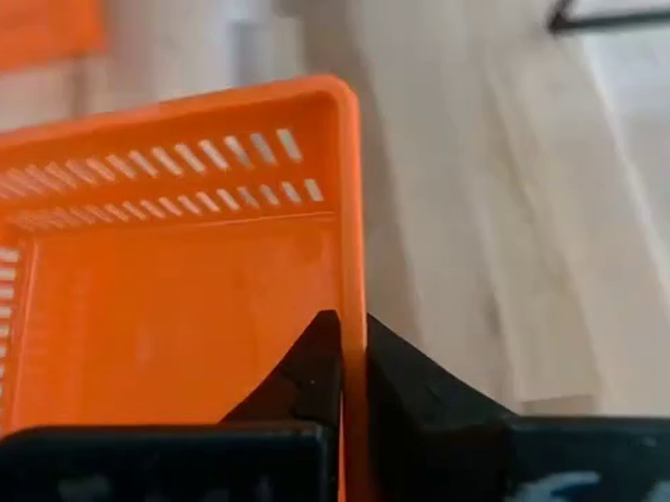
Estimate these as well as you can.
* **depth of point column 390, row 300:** 237 mm.
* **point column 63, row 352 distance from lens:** 166 mm.
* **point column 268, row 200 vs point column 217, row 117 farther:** Point column 268, row 200.
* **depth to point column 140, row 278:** 167 mm.
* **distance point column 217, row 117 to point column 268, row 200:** 43 mm.
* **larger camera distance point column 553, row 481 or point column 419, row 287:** Point column 419, row 287.
